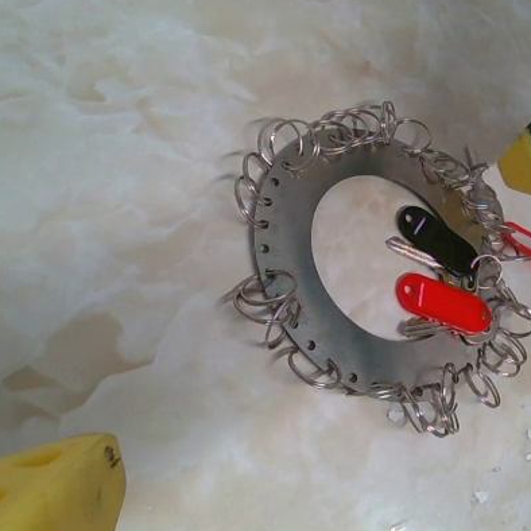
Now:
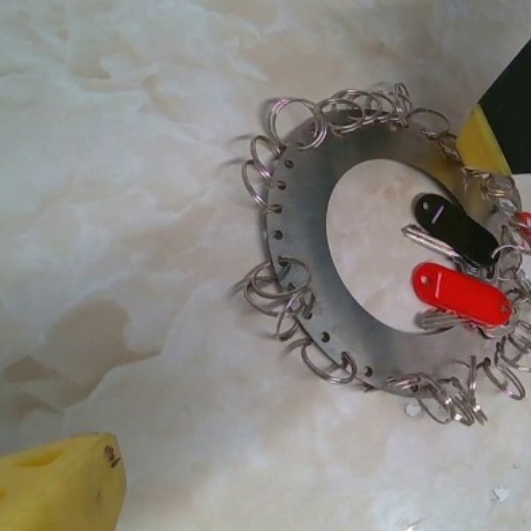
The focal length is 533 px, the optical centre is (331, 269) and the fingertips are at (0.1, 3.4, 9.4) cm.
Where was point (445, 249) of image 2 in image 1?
[427, 260]
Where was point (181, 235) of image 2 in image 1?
[172, 249]
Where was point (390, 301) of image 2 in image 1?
[374, 310]
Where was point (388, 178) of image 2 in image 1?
[373, 192]
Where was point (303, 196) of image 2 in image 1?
[289, 211]
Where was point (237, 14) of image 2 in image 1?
[228, 36]
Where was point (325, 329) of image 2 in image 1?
[311, 337]
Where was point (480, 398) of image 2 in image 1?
[461, 403]
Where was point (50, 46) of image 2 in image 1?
[48, 70]
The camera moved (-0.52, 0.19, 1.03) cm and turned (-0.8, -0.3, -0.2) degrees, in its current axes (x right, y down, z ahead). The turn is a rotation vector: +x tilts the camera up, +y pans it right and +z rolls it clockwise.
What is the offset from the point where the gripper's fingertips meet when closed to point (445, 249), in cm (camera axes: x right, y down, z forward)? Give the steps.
Same point in image 1: (427, 260)
Lens distortion: small
With the camera's turn undone = (427, 260) rotated by (0.8, 0.3, 0.2) degrees = (430, 253)
Parallax in x = 430 - 445 = -15 px
Pixels from centre = 430 - 331 = 99 px
Depth = (focal length * move right - pixels from centre * move ahead) / parallax = (533 * (-0.52) - 99 * 1.03) / (-15) = (-277.16 - 101.97) / (-15) = -379.13 / (-15) = 25.3 cm
Right of the camera = (x - centre x) * depth / focal length = (445 - 331) * 25.3 / 533 = 5.4 cm
Down from the camera = (y - centre y) * depth / focal length = (249 - 269) * 25.3 / 533 = -0.9 cm
Offset = (right, down, depth) - fingertips = (5.4, -0.9, 25.3) - (0.1, 3.4, 9.4) = (5.3, -4.3, 15.9) cm
Between the fingers? no
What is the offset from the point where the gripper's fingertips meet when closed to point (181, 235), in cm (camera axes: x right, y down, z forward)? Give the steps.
Same point in image 1: (172, 249)
Lens distortion: small
With the camera's turn undone = (172, 249) rotated by (0.8, 0.3, 0.2) degrees = (175, 241)
Parallax in x = 175 - 181 = -6 px, too small to triangulate
Depth ~ 19.8 cm
Right of the camera = (x - centre x) * depth / focal length = (181 - 331) * 19.8 / 533 = -5.6 cm
Down from the camera = (y - centre y) * depth / focal length = (235 - 269) * 19.8 / 533 = -1.3 cm
Offset = (right, down, depth) - fingertips = (-5.6, -1.3, 19.8) - (0.1, 3.4, 9.4) = (-5.7, -4.7, 10.4) cm
Between the fingers? no
